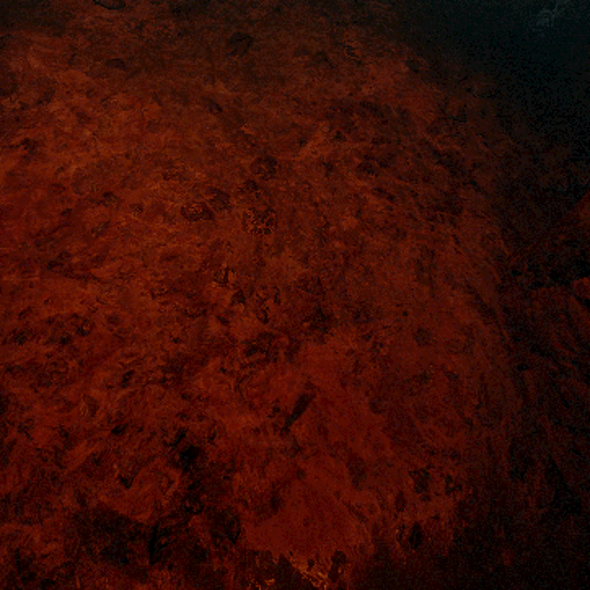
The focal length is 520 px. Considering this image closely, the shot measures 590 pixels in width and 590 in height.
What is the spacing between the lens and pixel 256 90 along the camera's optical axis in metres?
3.95

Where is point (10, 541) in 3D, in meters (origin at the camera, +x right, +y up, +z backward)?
(-1.16, -0.98, -2.15)

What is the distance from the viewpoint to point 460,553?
2657 millimetres

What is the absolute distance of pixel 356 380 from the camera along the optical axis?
3016 mm

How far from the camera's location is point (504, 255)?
11.8 ft

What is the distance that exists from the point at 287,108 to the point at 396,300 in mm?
1745

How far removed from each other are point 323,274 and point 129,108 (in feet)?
5.94

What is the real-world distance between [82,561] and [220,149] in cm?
254

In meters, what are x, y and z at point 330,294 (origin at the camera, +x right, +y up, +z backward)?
(0.19, 0.03, -3.24)

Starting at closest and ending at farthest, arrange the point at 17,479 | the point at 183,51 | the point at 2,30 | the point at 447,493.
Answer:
the point at 17,479, the point at 447,493, the point at 2,30, the point at 183,51

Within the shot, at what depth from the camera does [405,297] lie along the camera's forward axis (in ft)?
10.8

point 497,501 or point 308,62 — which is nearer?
point 497,501

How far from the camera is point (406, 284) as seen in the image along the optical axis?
333cm

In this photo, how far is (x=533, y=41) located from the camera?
5.37 m

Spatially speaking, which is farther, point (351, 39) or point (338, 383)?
point (351, 39)

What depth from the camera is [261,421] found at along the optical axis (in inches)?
103

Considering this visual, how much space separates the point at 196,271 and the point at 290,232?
0.70 meters

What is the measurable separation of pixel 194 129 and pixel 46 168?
1.07m

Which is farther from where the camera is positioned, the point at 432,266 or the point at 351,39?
the point at 351,39

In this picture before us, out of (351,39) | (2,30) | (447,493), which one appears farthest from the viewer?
(351,39)

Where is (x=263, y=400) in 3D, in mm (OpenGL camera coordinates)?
(-175, -503, -2697)

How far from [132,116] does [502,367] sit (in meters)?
2.85

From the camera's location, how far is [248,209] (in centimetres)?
332
